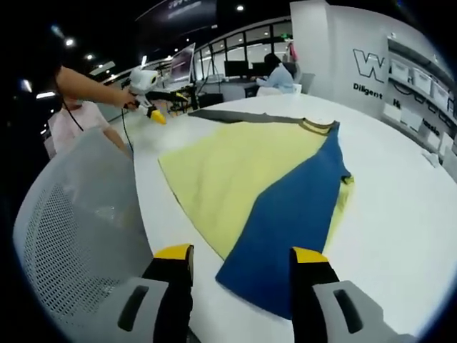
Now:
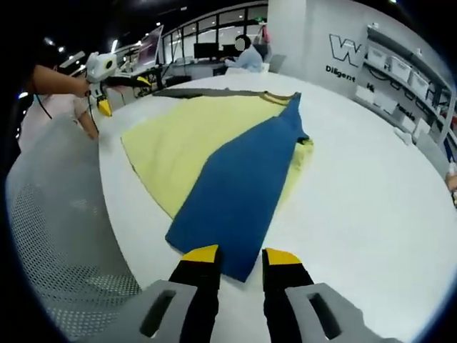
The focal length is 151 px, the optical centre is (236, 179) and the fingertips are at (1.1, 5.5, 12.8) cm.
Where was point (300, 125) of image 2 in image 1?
[342, 160]
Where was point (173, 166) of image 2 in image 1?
[220, 200]
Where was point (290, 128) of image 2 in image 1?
[332, 164]
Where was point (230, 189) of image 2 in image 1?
[282, 232]
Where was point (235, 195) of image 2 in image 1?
[286, 238]
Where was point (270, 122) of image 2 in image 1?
[313, 155]
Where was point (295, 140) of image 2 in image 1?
[338, 179]
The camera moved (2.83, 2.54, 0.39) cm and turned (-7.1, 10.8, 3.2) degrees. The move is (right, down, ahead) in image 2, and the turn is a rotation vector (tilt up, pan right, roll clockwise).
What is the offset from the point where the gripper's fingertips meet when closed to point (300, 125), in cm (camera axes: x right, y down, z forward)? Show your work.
In image 1: (342, 160)
Lens distortion: too large to triangulate
Depth ≈ 27.0 cm
Right of the camera ≈ 12.8 cm
Down from the camera ≈ -10.7 cm
Offset = (right, down, depth) - fingertips = (12.8, -10.7, 27.0) - (1.1, 5.5, 12.8) = (11.7, -16.2, 14.2) cm
Between the fingers? no
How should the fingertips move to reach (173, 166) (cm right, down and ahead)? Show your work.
In image 1: (220, 200)
Lens distortion: too large to triangulate
Depth ≈ 19.6 cm
Right of the camera ≈ -8.8 cm
Down from the camera ≈ -1.8 cm
Offset = (right, down, depth) - fingertips = (-8.8, -1.8, 19.6) - (1.1, 5.5, 12.8) = (-9.9, -7.3, 6.8) cm
Between the fingers? no
